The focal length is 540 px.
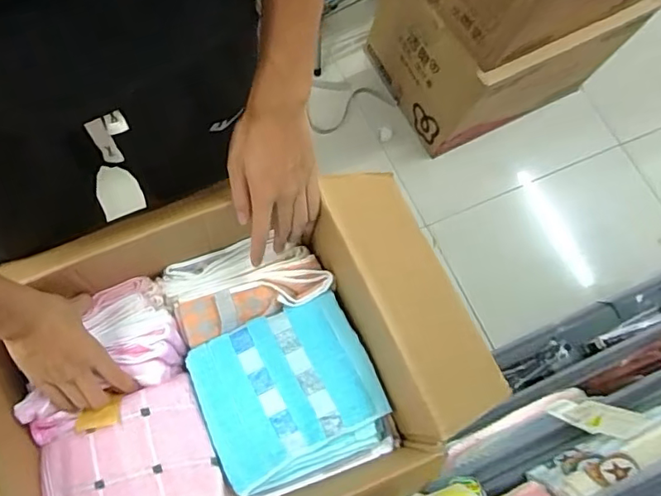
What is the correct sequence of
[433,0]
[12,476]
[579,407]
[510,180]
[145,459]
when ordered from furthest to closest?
[510,180] → [433,0] → [579,407] → [145,459] → [12,476]

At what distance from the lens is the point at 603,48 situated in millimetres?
1398

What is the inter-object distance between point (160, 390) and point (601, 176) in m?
1.459

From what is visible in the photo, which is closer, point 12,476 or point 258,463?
point 12,476

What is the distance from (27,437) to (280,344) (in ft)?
0.983

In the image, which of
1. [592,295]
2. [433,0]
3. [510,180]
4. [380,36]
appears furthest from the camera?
[510,180]

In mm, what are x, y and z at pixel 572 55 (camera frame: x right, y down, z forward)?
(534, -438, 1353)

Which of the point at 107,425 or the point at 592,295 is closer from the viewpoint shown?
the point at 107,425

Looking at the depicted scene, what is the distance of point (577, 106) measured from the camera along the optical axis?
1.648m

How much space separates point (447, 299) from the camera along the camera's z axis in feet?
2.130

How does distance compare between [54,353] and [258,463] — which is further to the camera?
[258,463]

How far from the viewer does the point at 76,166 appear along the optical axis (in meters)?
0.477

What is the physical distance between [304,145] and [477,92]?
0.802 meters

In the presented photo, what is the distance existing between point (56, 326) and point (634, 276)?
4.913ft

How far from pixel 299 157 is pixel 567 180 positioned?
4.687 ft

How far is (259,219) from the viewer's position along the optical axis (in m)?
0.550

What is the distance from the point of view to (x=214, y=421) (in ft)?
1.927

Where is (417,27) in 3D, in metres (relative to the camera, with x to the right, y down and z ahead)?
(0.185, -0.499, 1.287)

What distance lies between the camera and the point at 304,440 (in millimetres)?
589

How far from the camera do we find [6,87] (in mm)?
389

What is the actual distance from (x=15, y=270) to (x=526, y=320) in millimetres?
1563

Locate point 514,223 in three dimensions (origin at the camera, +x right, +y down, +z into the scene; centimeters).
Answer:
(57.0, -7.3, 185.7)

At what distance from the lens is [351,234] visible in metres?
0.578
